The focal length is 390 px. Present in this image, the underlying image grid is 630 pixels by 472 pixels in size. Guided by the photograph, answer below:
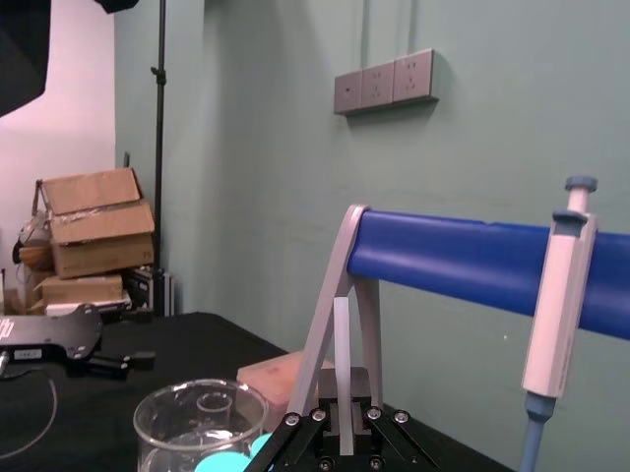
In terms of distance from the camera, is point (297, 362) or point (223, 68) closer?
point (297, 362)

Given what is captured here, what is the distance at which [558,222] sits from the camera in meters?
0.250

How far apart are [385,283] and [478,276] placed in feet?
1.867

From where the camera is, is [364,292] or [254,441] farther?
[364,292]

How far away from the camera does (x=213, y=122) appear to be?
144.0 cm

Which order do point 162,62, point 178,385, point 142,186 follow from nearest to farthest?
point 178,385
point 162,62
point 142,186

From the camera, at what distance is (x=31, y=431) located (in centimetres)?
42.3

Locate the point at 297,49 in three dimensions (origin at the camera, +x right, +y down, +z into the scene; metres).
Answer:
(-0.058, -0.533, 1.065)

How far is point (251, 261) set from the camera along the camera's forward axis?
1.280m

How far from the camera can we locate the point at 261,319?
125.3cm

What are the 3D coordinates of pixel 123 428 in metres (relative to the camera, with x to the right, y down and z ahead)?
(-0.224, 0.213, 0.439)

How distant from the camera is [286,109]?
110.9cm

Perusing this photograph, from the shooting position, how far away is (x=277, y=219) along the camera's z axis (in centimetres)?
116.7

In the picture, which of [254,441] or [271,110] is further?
[271,110]

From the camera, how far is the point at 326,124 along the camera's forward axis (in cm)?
99.4

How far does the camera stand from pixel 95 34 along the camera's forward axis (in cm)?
227.6

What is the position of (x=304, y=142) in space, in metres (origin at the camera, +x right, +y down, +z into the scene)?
(-0.039, -0.274, 1.059)

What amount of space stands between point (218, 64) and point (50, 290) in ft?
3.728

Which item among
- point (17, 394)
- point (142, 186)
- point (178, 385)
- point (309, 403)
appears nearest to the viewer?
point (178, 385)

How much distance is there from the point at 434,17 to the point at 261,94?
0.605m

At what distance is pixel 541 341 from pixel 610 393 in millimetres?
469

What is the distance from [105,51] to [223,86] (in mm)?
1472

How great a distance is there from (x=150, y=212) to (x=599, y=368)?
1.714 metres
